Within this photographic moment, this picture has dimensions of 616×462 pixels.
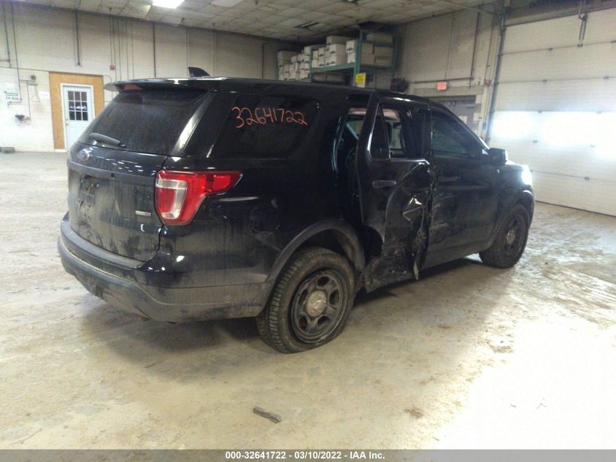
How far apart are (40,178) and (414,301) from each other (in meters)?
8.25

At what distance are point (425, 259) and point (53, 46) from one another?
1417 centimetres

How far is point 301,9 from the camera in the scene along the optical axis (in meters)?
11.2

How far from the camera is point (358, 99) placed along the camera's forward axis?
9.28ft

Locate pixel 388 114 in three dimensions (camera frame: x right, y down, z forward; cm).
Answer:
(59, -85, 308)

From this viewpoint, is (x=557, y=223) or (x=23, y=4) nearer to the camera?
(x=557, y=223)

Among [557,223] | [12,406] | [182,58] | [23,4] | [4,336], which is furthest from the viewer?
[182,58]

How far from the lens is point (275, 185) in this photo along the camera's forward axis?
7.57 feet

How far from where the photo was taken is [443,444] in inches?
78.9

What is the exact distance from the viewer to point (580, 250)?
5.58m

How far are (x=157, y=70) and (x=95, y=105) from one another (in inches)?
93.2

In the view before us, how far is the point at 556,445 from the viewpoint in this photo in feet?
6.71

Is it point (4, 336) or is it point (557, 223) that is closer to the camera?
point (4, 336)

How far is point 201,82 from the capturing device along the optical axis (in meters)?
2.23

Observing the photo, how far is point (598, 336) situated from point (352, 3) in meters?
9.62

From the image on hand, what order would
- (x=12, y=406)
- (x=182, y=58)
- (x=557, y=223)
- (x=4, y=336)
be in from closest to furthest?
(x=12, y=406), (x=4, y=336), (x=557, y=223), (x=182, y=58)

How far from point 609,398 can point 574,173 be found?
25.1 feet

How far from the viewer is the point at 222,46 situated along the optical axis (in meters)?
15.3

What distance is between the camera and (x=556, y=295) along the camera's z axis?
3.90m

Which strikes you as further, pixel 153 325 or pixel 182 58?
pixel 182 58

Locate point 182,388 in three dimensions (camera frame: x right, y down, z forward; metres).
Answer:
(-0.68, 0.86, 2.30)

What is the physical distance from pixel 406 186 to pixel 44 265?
338 centimetres

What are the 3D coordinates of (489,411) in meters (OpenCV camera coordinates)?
(0.97, 0.97, 2.26)
